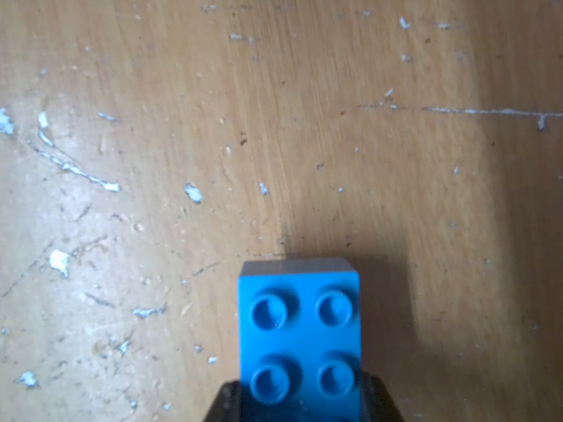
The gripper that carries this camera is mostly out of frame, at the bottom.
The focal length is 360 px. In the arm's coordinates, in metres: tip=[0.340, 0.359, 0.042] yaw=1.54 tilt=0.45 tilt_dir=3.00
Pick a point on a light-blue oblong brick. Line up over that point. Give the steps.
Light-blue oblong brick: pixel (299, 324)
Spot straight below the gripper: (290, 401)
Error right in the picture ~ 0.001 m
Error up in the picture ~ 0.022 m
Picture right, in the arm's axes = (cos(yaw), sin(yaw)) = (cos(1.54), sin(1.54)) = (0.031, 1.000)
Picture up, in the arm's axes = (-sin(yaw), cos(yaw)) = (-1.000, 0.031)
Move = error right * picture right + error up * picture up = 0.001 * (0.031, 1.000) + 0.022 * (-1.000, 0.031) = (-0.022, 0.002) m
New position = tip + move = (0.340, 0.359) + (-0.022, 0.002) = (0.318, 0.361) m
Distance to move = sqrt((-0.022)**2 + 0.002**2) = 0.022 m
Lined up to begin with (within 0.02 m)? 0.022 >= 0.02, so no
